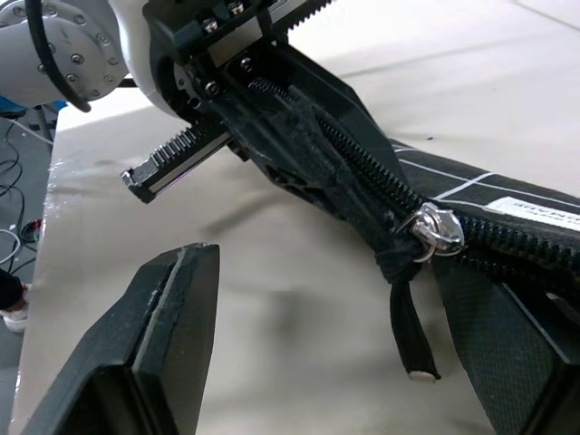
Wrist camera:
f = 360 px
**Question:** I need to know which is nearer the camera, point 464,238 or point 336,136.
**Answer:** Point 464,238.

**Question:** How much distance separates the camera from point 236,82, in centimetres? No need to be exact.
**Answer:** ~12 cm.

**Question:** So how far is point 351,365 from point 236,82, in centimetres? No need to be exact.
**Answer:** ~11 cm.

**Question:** I'd like to know which is nearer the camera: point 193,33 or point 383,227.
**Answer:** Point 383,227.

**Question:** Now find how far point 383,227 is from point 336,136. Use centimetres. No need to be exact.
**Answer:** ~3 cm.

